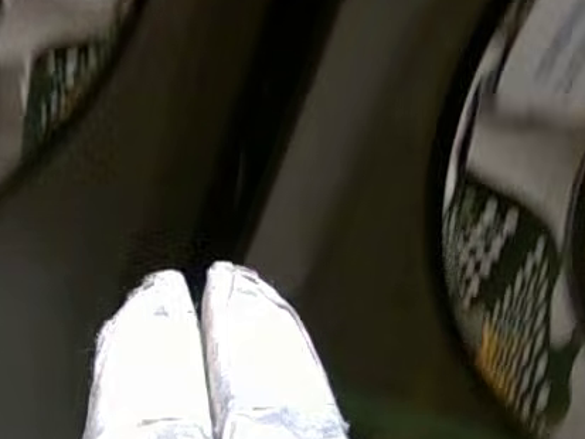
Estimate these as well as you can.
Question: Does the point at (517,426) lie beyond 120 centimetres of the camera?
Answer: no

Question: Find out if the point at (472,378) is farther than 30 centimetres from the camera
Answer: yes

Question: For my depth test, please say which of the point at (536,44) and the point at (578,326) is the farther object.
Answer: the point at (578,326)

Question: How far off is the point at (578,326) from the point at (429,349)? A rough figure will do.
Answer: 9 centimetres

Question: Quick one: depth of the point at (548,190)? A rough figure will do.
Answer: 52 centimetres

Question: Guess how far the point at (40,177) is from the lens. A rough figure will do.
Answer: 55 centimetres

Question: What's the depth to the point at (429,349)? A rough figure will do.
Answer: 60 centimetres

Question: So how far is the point at (517,426) from the point at (548,190)? A rough figure will do.
Answer: 19 centimetres

